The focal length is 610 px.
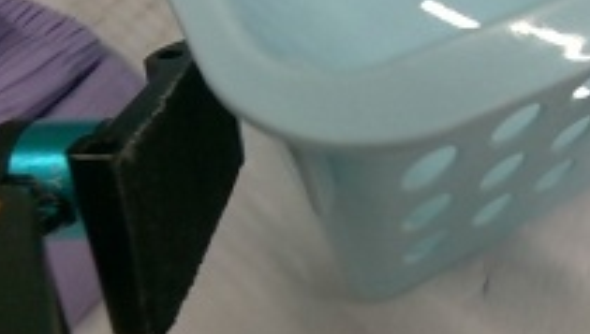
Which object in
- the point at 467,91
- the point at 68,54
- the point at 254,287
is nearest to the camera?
the point at 467,91

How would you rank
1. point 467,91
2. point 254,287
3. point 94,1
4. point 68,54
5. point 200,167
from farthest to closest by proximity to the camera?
point 94,1, point 68,54, point 254,287, point 200,167, point 467,91

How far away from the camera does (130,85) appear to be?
0.167 metres

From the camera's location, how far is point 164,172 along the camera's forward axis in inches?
3.24

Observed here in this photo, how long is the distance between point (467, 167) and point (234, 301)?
7.0cm

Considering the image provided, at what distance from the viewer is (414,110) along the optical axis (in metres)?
0.070

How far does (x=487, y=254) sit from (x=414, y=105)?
0.240 ft

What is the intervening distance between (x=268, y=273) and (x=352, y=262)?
34 millimetres

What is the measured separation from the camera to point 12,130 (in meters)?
0.090

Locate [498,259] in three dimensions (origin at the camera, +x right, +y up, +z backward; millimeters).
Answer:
(45, -21, -131)

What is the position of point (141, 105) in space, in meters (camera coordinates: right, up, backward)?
(-0.019, 0.008, -0.084)

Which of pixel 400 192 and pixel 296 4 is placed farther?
pixel 296 4

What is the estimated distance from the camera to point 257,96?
0.075m

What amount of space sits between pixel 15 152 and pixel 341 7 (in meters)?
0.111

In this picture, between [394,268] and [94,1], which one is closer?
[394,268]

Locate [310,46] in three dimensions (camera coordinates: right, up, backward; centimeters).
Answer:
(0.5, 3.4, -17.0)

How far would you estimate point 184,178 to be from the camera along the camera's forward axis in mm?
89

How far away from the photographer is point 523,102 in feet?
0.235

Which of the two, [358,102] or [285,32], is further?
[285,32]

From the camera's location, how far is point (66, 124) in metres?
0.089

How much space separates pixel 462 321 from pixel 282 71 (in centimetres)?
7.6

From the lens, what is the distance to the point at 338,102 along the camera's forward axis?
72 mm

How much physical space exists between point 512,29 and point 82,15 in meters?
0.153
